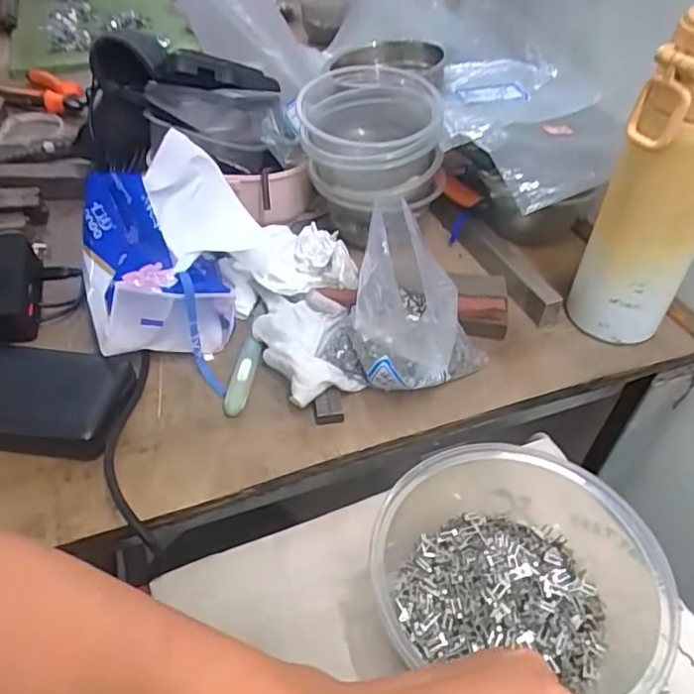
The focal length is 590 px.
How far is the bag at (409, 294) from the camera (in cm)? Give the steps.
Opposite edges: (377, 201), (448, 381)
True size ≈ 13.3 cm
Size in pixels = √((448 − 377)² + (381 − 201)²) = 193 px
Distance from the camera = focal length × true size / size in pixels = 590 × 13.3 / 193 = 40.7 cm
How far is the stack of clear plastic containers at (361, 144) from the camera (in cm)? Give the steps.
Opposite edges: (300, 135), (441, 135)
True size ≈ 12.0 cm
Size in pixels = 441 − 300 = 141 px
Distance from the camera = focal length × true size / size in pixels = 590 × 12.0 / 141 = 50.2 cm
